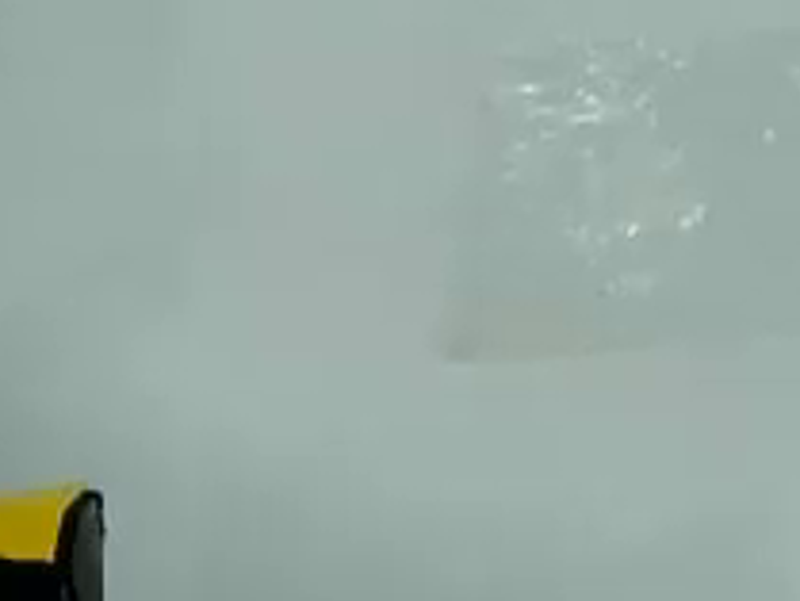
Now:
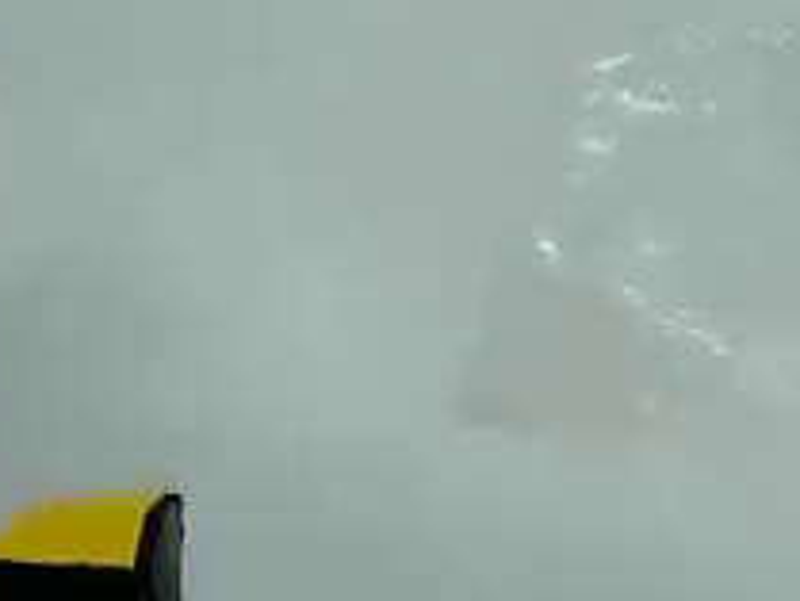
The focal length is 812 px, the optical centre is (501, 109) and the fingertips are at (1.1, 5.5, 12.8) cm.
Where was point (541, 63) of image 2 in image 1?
[459, 96]
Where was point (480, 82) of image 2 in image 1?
[416, 112]
